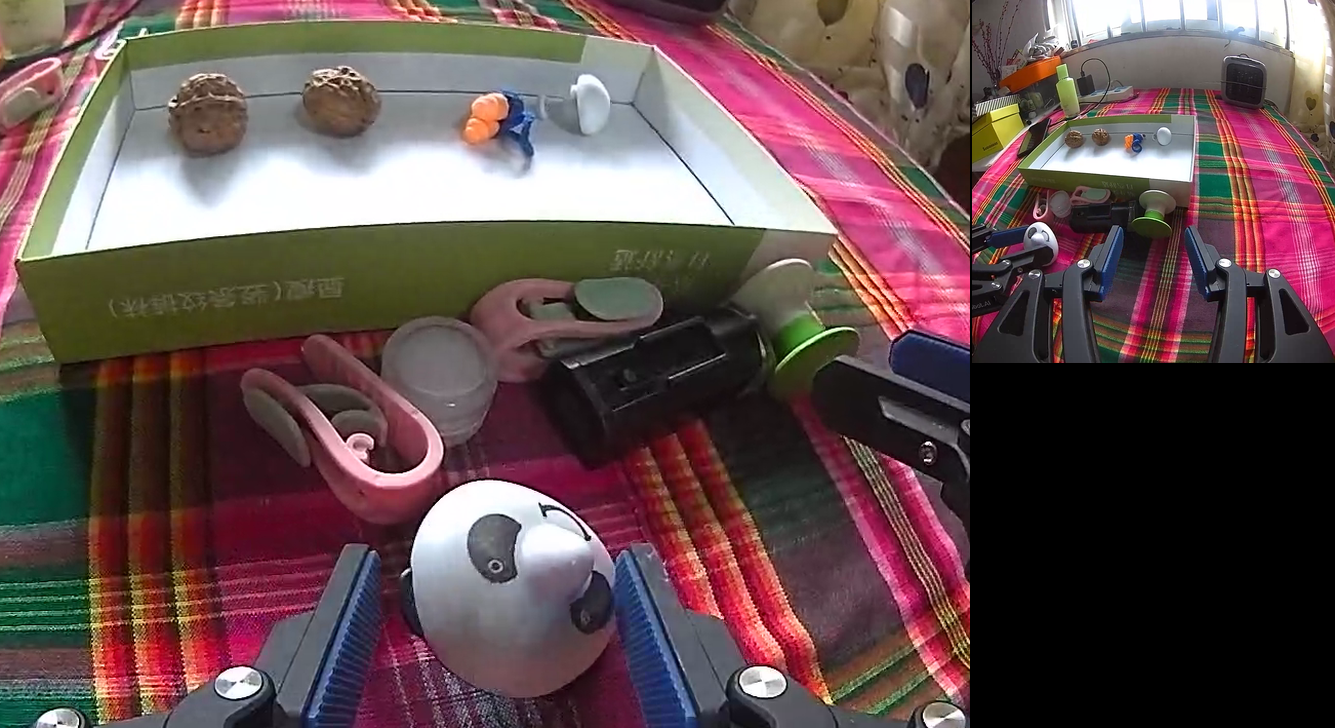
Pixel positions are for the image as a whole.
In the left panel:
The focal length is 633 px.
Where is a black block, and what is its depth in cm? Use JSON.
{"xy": [652, 381], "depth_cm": 14.8}
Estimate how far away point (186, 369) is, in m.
0.147
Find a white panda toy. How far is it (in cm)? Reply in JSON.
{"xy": [514, 592], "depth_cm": 10.6}
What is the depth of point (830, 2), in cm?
57.2
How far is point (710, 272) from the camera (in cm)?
18.1
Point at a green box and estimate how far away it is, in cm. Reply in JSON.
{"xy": [334, 288], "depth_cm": 14.8}
